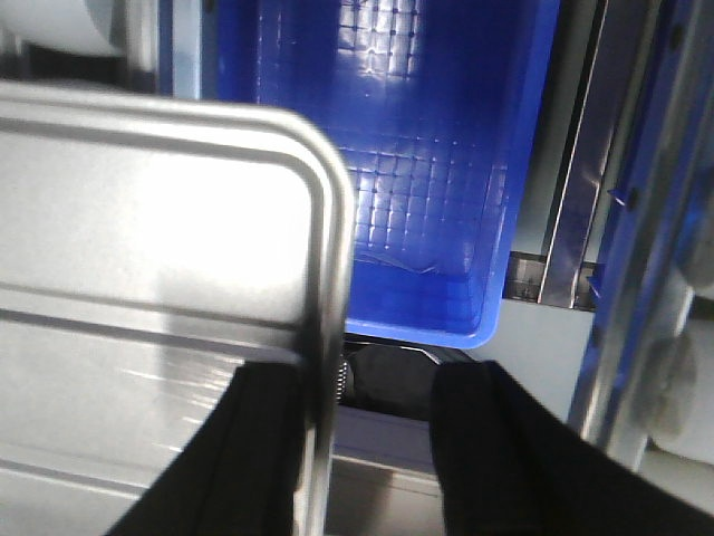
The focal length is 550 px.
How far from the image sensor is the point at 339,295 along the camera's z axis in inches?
4.86

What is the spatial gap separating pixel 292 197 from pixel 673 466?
13.9 centimetres

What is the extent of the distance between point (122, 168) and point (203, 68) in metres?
0.088

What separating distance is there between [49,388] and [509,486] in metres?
0.118

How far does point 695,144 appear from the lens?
0.150 metres

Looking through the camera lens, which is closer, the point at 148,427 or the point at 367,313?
the point at 148,427

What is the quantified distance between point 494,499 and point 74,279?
0.106 metres

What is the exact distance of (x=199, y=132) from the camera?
0.388ft

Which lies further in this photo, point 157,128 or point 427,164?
point 427,164

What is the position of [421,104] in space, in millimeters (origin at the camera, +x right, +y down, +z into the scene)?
(70, -161, 622)

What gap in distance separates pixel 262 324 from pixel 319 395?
2.1cm

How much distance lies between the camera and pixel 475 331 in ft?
1.696

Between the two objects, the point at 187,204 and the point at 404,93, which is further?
the point at 404,93

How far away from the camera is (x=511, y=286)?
0.649 m

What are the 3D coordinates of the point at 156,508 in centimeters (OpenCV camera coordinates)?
(-2.6, 3.3, 7.1)

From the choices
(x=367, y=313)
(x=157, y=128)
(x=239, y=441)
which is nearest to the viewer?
(x=239, y=441)

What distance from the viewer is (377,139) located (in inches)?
25.13

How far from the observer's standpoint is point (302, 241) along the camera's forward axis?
0.400 ft

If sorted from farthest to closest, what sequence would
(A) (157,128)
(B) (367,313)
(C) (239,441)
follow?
1. (B) (367,313)
2. (A) (157,128)
3. (C) (239,441)

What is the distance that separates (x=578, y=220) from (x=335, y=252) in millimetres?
553

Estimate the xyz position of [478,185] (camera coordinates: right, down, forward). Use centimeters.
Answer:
(13.4, -7.0, 62.4)

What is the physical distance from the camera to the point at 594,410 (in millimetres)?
172

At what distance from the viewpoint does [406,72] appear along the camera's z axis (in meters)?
0.618
